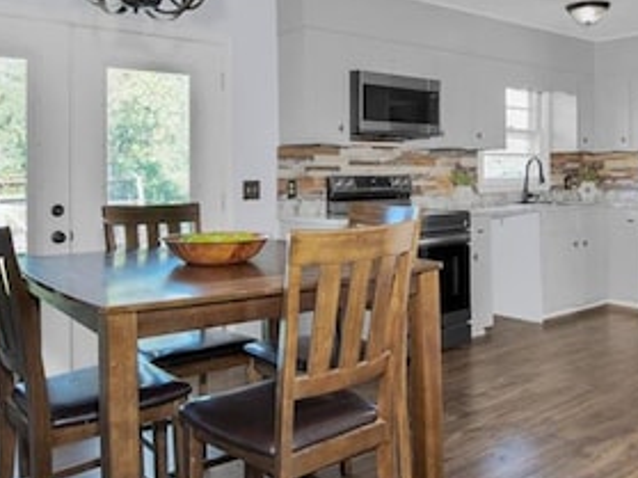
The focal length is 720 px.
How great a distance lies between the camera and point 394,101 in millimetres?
4797

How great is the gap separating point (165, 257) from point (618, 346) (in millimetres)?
3298

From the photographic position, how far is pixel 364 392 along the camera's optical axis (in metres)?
3.74

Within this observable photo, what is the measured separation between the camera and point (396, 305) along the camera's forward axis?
1.91 meters

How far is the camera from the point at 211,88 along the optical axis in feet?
14.1

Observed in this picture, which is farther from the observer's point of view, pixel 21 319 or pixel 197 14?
pixel 197 14

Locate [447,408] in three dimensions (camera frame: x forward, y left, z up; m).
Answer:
(3.62, -0.64, -0.83)

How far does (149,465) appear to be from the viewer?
10.1 feet

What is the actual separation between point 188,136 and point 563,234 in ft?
10.3

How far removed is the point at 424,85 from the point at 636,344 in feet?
7.43

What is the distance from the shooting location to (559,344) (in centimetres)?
478

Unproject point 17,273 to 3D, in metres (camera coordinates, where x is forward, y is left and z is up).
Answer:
(1.81, 0.72, -0.08)

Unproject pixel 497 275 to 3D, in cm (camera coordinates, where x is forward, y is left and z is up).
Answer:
(557, -140, -27)

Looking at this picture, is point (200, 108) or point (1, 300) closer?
point (1, 300)

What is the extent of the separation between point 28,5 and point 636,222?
4.78 m

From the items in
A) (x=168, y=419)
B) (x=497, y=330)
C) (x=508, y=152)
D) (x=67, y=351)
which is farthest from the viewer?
(x=508, y=152)

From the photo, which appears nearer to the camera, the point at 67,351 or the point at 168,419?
the point at 168,419

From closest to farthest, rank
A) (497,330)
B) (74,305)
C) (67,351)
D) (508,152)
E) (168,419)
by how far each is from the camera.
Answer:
(74,305), (168,419), (67,351), (497,330), (508,152)

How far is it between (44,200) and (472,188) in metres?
3.36

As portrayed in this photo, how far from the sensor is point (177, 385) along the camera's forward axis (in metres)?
2.22

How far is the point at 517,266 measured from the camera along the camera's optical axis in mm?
5582

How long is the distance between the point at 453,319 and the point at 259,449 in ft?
10.3

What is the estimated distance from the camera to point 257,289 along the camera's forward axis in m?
1.83
